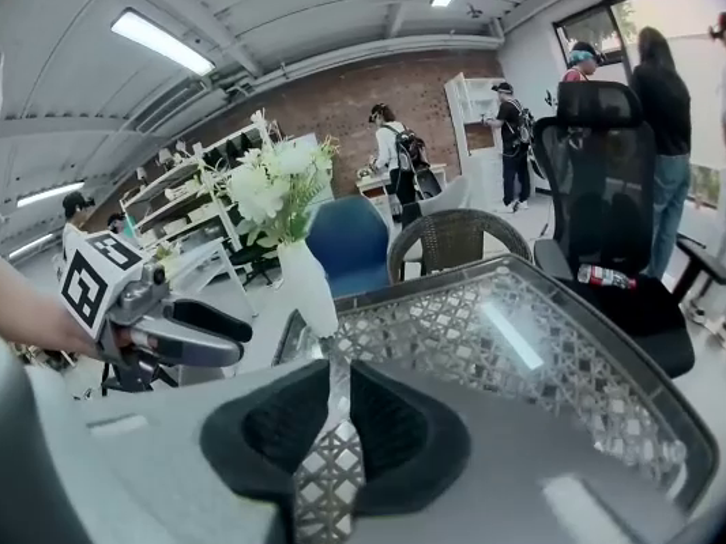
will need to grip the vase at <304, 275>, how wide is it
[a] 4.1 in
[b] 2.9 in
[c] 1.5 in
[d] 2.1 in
[b]
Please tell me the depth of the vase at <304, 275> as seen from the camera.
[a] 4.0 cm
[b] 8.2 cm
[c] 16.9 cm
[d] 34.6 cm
[d]
